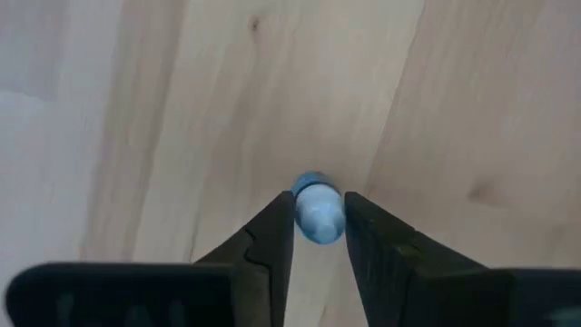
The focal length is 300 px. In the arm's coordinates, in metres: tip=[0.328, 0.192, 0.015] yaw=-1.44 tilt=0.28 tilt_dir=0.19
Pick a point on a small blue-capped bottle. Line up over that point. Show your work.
Small blue-capped bottle: at (317, 218)
Spot straight below the gripper: (319, 213)
Offset right in the image: about -0.002 m
Offset up in the image: about 0.001 m
Image right, in the arm's axes = (cos(yaw), sin(yaw)) = (cos(-1.44), sin(-1.44)) = (0.130, -0.991)
Image up, in the arm's axes = (-sin(yaw), cos(yaw)) = (0.991, 0.130)
Move = offset right * image right + offset up * image up = -0.002 * (0.130, -0.991) + 0.001 * (0.991, 0.130) = (0.001, 0.002) m
New position = tip + move = (0.328, 0.192) + (0.001, 0.002) = (0.329, 0.194) m
Distance to move = sqrt(0.001^2 + 0.002^2) = 0.002 m
Lined up already (within 0.02 m)? 0.002 < 0.02, so yes
